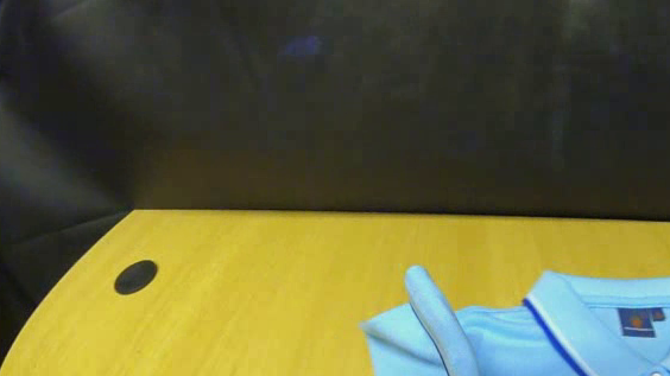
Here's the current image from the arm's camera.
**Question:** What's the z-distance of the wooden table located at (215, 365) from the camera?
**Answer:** around 22 cm

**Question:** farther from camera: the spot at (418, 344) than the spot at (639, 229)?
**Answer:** no

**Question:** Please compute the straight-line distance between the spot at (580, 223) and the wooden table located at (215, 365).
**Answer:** around 34 cm

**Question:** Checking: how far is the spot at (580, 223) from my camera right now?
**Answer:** around 30 cm

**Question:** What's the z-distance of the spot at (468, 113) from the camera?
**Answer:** around 29 cm

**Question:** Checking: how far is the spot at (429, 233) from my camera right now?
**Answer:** around 32 cm

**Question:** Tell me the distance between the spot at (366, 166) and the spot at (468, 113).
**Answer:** around 10 cm

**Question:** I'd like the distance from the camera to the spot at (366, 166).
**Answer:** around 34 cm

